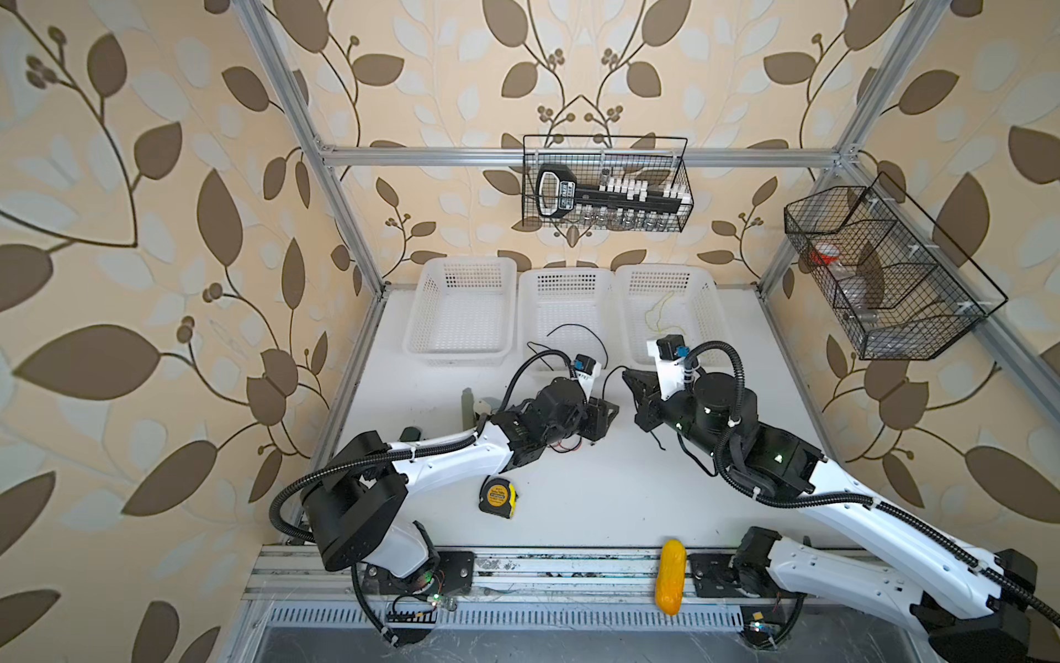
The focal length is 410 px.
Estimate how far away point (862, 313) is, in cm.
73.6
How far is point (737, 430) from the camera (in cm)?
48.4
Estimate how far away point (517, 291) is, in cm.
107.7
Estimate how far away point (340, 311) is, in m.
1.066
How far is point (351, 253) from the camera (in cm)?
113.2
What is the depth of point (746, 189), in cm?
101.5
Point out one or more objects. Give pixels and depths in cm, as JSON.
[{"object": "yellow black tape measure", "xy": [498, 497], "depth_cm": 81.3}, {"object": "black socket tool set", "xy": [558, 193], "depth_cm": 85.6}, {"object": "red white item in basket", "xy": [826, 253], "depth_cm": 81.5}, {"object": "yellow corn toy", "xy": [672, 563], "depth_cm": 73.4}, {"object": "back black wire basket", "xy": [570, 183], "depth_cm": 83.4}, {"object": "side black wire basket", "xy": [876, 258], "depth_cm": 80.9}]
